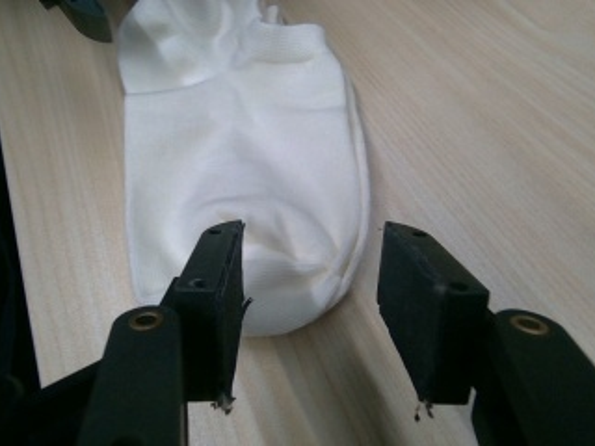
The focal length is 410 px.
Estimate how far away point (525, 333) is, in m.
0.06
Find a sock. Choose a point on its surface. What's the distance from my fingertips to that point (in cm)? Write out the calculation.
Where the fingertips would meet: pixel (304, 246), depth ≈ 11.2 cm
Sock: pixel (242, 158), depth ≈ 14.4 cm
Ahead = object depth - fingertip depth = 14.4 - 11.2 = 3.2 cm
Right of the fingertips ≈ -2.0 cm
Down from the fingertips ≈ -2.9 cm
Straight-line distance = √(ahead² + right² + down²) = √(3.2² + (-2.0)² + (-2.9)²) = 4.8 cm
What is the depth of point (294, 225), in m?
0.11
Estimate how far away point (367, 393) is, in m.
0.11
